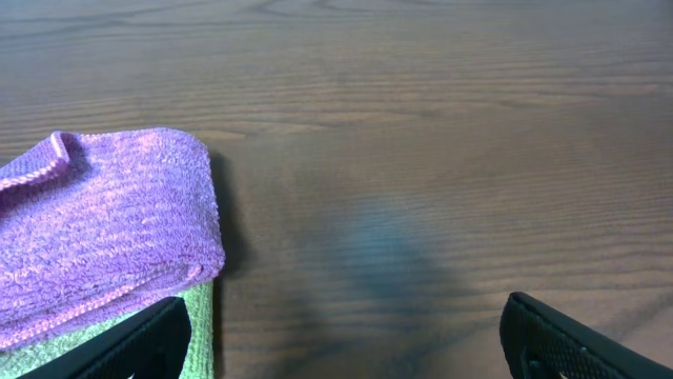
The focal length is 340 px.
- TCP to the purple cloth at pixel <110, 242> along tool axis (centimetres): 6.5
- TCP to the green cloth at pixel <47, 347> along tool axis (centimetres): 4.3
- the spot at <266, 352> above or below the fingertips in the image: below
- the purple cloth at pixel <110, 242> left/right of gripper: left
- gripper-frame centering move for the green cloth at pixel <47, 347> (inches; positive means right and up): [-5.6, -2.7]
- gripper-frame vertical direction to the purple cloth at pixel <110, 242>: down
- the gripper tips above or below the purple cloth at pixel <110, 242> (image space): below
